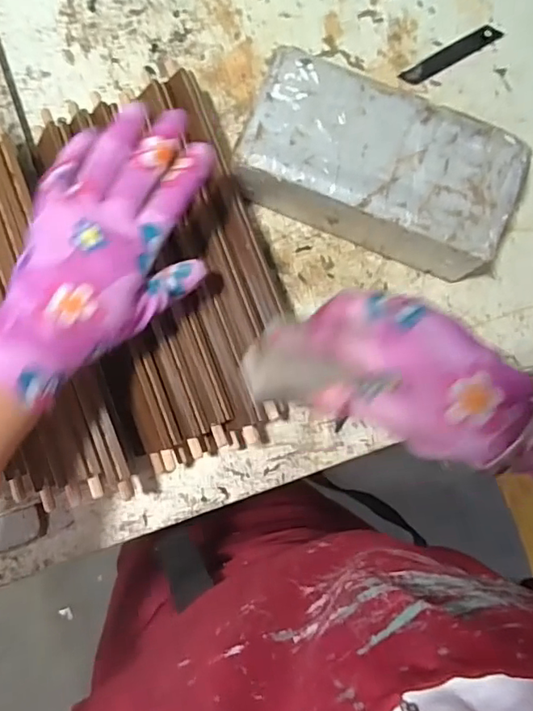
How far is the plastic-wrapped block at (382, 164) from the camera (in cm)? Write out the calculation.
Endpoints: (249, 115), (511, 220)
True size ~ 21.9 cm
Size in the image = sqrt((511 - 249)**2 + (220 - 115)**2) = 282 px
Focal length ~ 530 px
Distance from the camera = focal length * true size / size in the image = 530 * 21.9 / 282 = 41.2 cm
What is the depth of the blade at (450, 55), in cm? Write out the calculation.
Endpoints: (404, 81), (496, 29)
True size ~ 9.2 cm
Size in the image = sqrt((496 - 404)**2 + (81 - 29)**2) = 106 px
Distance from the camera = focal length * true size / size in the image = 530 * 9.2 / 106 = 46.0 cm
